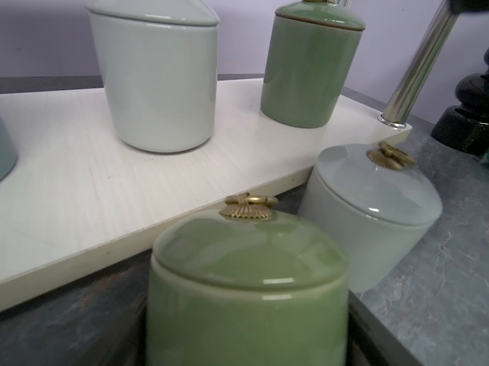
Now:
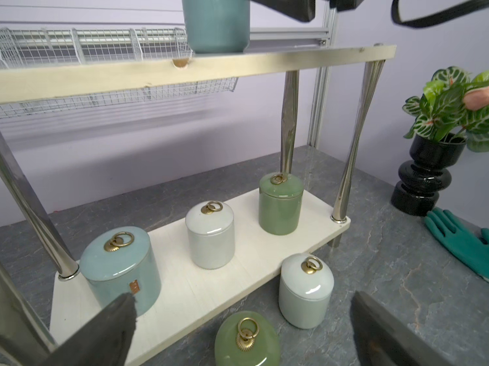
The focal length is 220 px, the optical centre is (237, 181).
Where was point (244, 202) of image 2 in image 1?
[235, 87]
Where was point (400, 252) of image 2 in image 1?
[466, 190]
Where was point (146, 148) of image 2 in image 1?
[80, 6]
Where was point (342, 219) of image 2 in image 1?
[401, 122]
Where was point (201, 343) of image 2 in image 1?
[116, 312]
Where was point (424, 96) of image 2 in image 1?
out of view
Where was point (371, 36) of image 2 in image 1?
out of view
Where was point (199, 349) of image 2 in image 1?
[107, 328]
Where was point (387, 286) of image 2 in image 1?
[466, 232]
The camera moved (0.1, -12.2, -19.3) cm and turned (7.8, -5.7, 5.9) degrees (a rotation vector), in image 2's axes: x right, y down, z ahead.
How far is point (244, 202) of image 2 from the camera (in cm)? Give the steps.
In image 1: (235, 87)
Lens distortion: small, but non-square pixels can throw off triangulation
Depth ≈ 49.9 cm
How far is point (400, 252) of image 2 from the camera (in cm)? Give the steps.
In image 1: (466, 190)
Lens distortion: small
Without the rotation = (466, 190) rotated by (-7.8, 5.7, -5.9) degrees = (521, 195)
Parallax in x = 521 - 400 = 121 px
Pixels from centre = 521 - 237 = 284 px
Depth = (focal length · move right - pixels from centre · move ahead) / parallax = (220 · 0.1 - 284 · (-19.3)) / 121 = (22 - (-5481.2)) / 121 = 5503.2 / 121 = 45.5 cm
